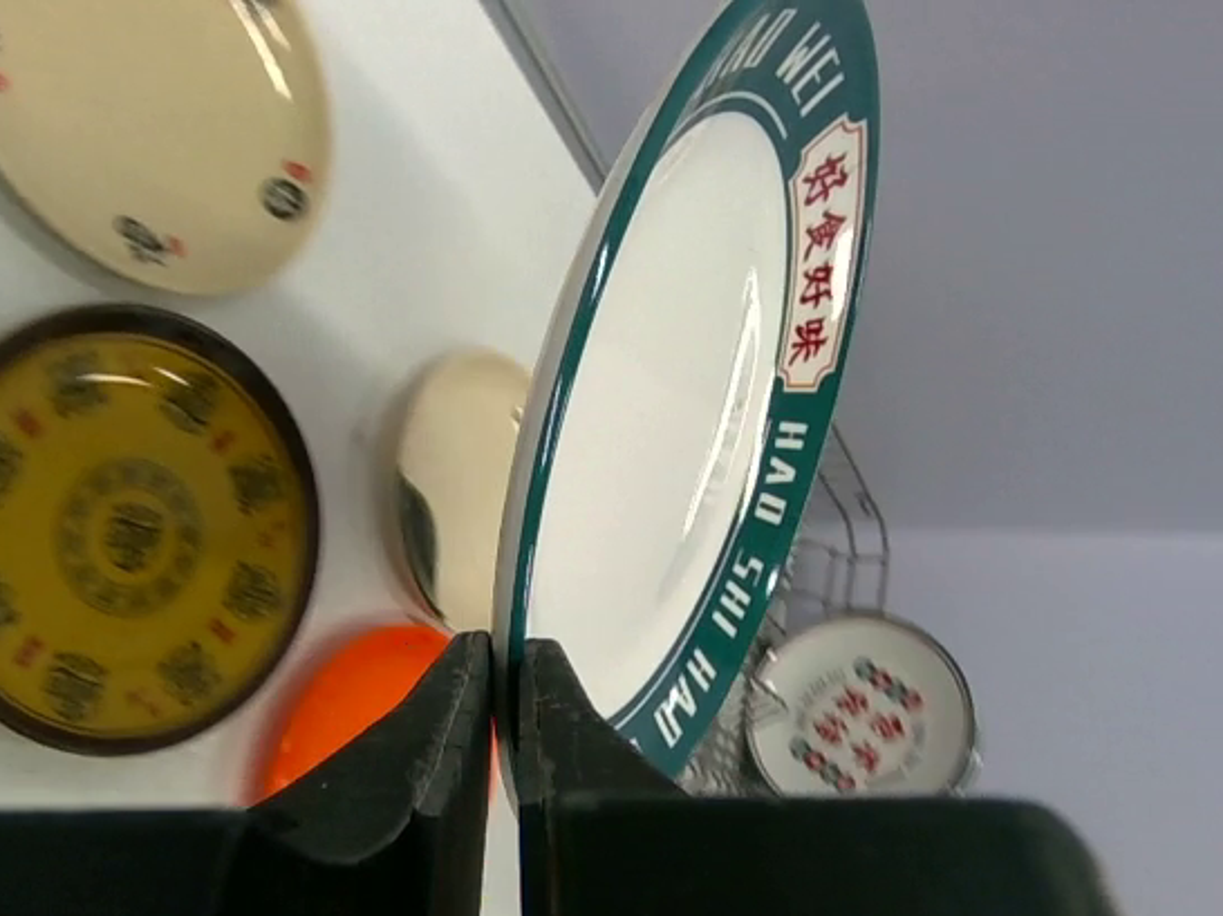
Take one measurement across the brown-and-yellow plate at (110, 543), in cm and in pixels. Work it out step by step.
True span ~ 14.8 cm
Edges: (113, 307), (113, 753)
Span in pixels = 753 - 307 = 446 px
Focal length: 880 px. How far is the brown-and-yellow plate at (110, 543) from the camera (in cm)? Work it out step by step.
Distance = focal length * true span / span in pixels = 880 * 14.8 / 446 = 29.2 cm
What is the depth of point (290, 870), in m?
0.046
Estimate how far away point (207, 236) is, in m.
0.326
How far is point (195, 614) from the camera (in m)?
0.327
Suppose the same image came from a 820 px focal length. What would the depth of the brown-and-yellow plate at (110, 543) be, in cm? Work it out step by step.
Distance = focal length * true span / span in pixels = 820 * 14.8 / 446 = 27.2 cm
